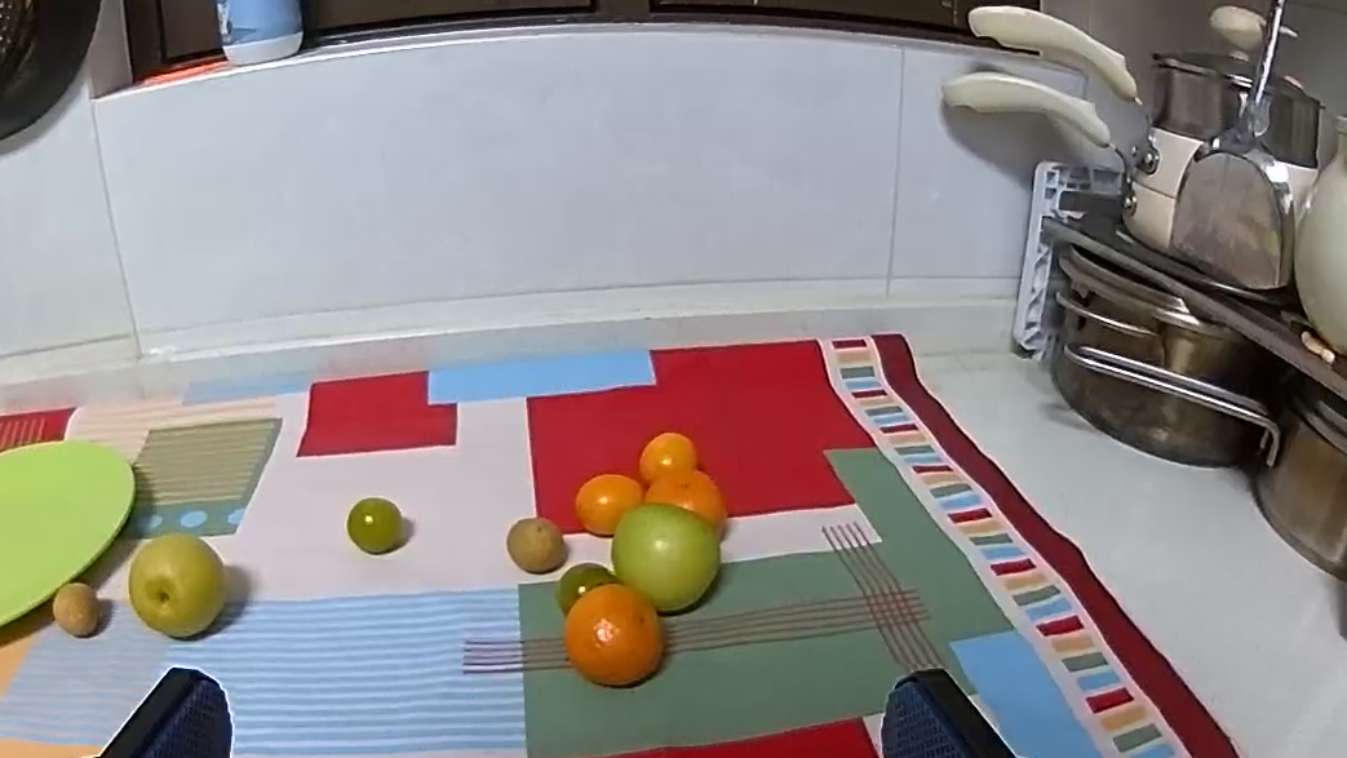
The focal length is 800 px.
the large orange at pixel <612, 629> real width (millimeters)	42
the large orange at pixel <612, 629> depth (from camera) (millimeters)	308
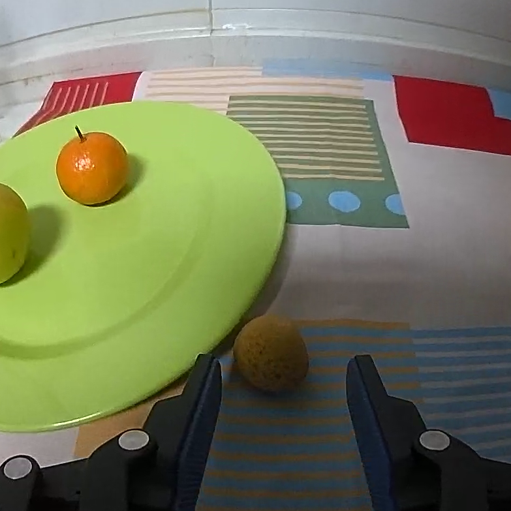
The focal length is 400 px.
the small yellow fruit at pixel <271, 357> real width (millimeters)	25
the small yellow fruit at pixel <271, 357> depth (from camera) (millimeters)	131
